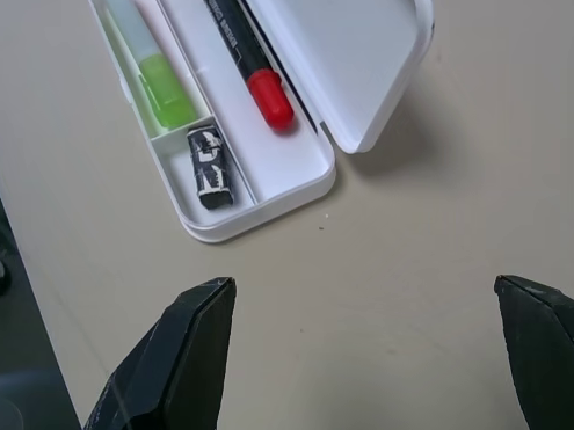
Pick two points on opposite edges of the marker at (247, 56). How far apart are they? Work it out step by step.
Physical size ≈ 1.7 cm
Endpoints: (235, 63), (262, 49)
Size in pixels = √((262 − 235)² + (63 − 49)²) = 30 px
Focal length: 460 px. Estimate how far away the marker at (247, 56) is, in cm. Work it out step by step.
Depth = focal length × physical size ÷ size in pixels = 460 × 1.7 ÷ 30 = 26.1 cm
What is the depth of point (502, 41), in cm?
26.8
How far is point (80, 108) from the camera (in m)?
0.258
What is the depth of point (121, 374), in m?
0.084
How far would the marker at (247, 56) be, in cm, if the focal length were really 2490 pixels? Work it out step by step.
Depth = focal length × physical size ÷ size in pixels = 2490 × 1.7 ÷ 30 = 141.1 cm
